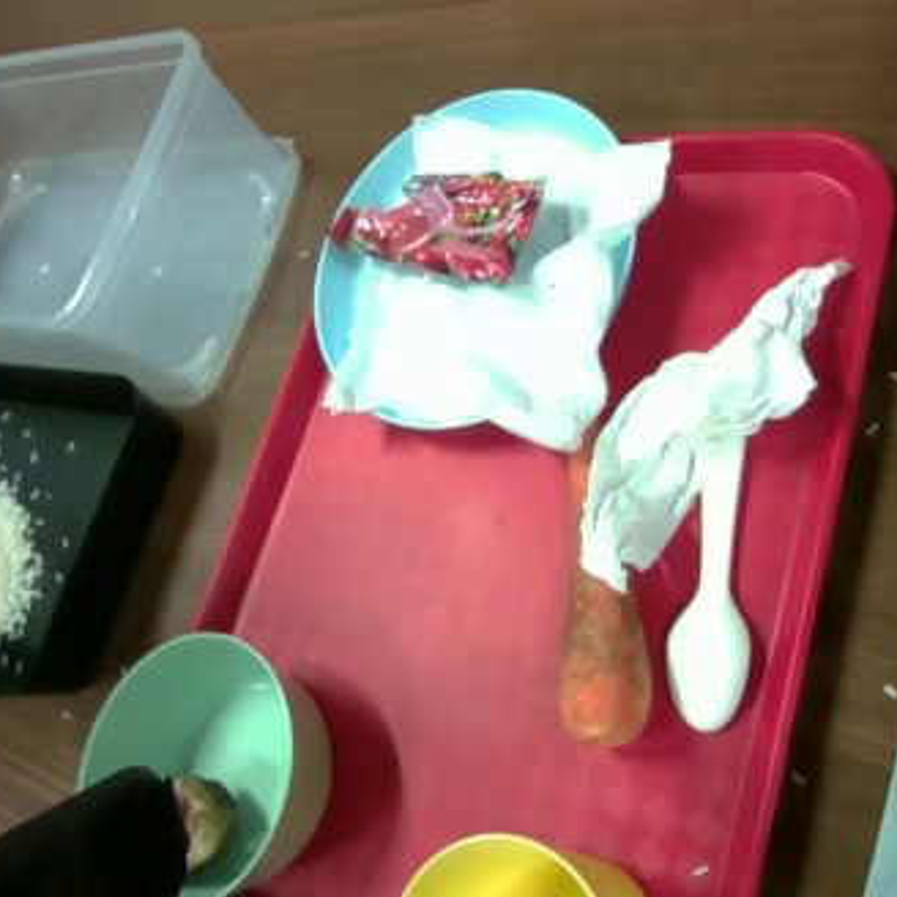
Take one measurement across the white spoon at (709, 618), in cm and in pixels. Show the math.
True size ≈ 11.8 cm
Edge pixels: (709, 441), (709, 731)
Size in the image = 731 - 441 = 290 px
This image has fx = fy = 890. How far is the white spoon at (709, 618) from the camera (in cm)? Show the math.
Distance from the camera = focal length × true size / size in the image = 890 × 11.8 / 290 = 36.2 cm
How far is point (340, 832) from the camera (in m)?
0.393
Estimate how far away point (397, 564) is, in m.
0.431
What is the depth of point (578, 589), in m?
0.359
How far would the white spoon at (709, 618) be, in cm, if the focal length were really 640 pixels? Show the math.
Distance from the camera = focal length × true size / size in the image = 640 × 11.8 / 290 = 26.0 cm
